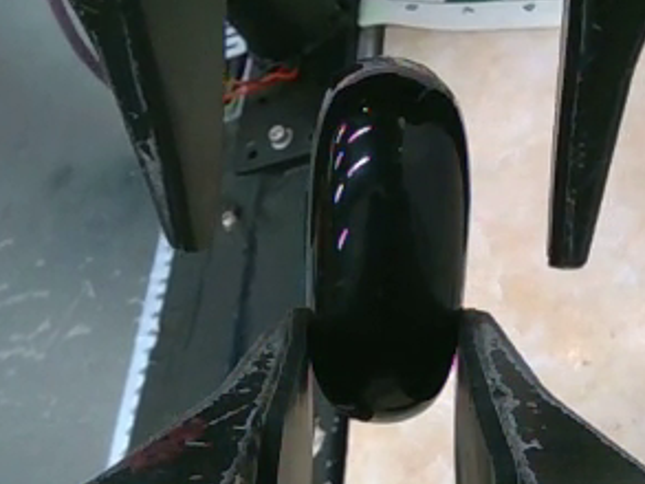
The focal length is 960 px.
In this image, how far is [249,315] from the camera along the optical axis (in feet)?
1.581

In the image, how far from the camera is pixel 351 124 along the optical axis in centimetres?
13.2

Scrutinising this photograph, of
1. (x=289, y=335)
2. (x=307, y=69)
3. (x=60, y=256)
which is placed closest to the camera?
(x=289, y=335)

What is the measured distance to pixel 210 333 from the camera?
19.28 inches

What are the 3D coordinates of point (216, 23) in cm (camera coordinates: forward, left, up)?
(17.2, 1.9, 3.9)

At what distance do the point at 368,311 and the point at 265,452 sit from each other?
0.039m

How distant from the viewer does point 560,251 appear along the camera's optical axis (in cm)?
15.3

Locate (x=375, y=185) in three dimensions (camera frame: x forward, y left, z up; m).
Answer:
(0.128, -0.007, 0.008)

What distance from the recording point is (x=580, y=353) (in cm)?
37.8

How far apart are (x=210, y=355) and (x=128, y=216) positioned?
0.134 metres

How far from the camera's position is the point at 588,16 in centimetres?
12.6

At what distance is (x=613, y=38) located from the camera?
127mm

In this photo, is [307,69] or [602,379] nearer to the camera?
[602,379]

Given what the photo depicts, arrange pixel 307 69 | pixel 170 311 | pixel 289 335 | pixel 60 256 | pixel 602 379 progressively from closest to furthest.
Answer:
pixel 289 335, pixel 602 379, pixel 170 311, pixel 307 69, pixel 60 256

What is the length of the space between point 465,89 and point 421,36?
2.25 inches

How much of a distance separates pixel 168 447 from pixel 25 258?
21.43 inches

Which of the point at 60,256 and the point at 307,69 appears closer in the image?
the point at 307,69

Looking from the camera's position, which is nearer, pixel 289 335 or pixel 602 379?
pixel 289 335

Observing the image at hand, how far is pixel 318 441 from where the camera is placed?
0.310 feet

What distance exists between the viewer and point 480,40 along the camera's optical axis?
501 millimetres

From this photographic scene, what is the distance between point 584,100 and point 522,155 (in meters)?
0.319

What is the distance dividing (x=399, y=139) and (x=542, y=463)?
0.055 metres

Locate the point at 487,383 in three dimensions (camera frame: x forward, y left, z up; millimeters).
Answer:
(110, -19, -16)
